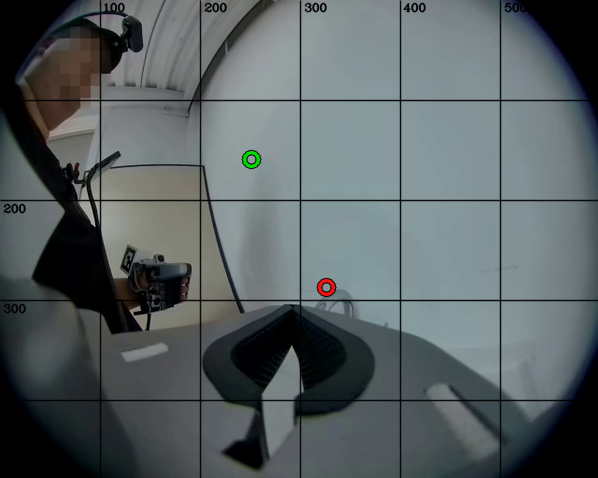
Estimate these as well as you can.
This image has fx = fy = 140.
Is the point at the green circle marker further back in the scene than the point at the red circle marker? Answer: yes
